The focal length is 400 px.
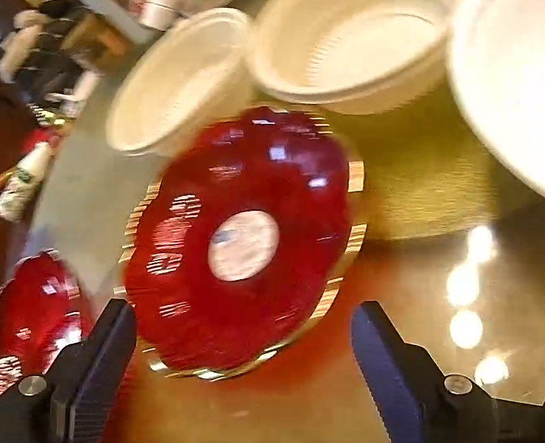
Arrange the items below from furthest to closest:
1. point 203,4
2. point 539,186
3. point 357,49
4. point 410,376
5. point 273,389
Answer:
1. point 203,4
2. point 357,49
3. point 273,389
4. point 539,186
5. point 410,376

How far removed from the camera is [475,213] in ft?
0.597

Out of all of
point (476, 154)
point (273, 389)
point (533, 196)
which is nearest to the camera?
point (533, 196)

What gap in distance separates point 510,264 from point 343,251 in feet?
0.310

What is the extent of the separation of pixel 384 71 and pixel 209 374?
0.166 meters

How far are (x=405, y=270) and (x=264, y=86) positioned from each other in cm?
13.1

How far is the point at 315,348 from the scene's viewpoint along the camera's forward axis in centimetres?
22.1

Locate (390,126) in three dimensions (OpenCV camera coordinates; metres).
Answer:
(0.072, -0.057, 0.228)

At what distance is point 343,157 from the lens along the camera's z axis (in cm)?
18.8

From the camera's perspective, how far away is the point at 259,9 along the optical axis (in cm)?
37.3

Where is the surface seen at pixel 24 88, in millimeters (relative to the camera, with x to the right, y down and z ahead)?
(-465, -250, 612)

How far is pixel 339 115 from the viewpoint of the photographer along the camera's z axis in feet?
0.831

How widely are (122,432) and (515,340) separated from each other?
28.2 cm

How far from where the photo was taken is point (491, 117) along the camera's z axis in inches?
5.02

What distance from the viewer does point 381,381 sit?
9.3 centimetres

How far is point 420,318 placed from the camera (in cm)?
19.5

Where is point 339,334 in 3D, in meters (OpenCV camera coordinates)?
(0.038, 0.064, 0.217)

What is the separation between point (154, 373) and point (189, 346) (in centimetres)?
9.9

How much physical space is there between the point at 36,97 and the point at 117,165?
357mm

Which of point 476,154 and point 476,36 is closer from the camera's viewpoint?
point 476,36

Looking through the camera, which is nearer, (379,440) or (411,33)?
(379,440)

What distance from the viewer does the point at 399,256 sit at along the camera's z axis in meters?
0.216

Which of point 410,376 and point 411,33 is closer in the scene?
point 410,376
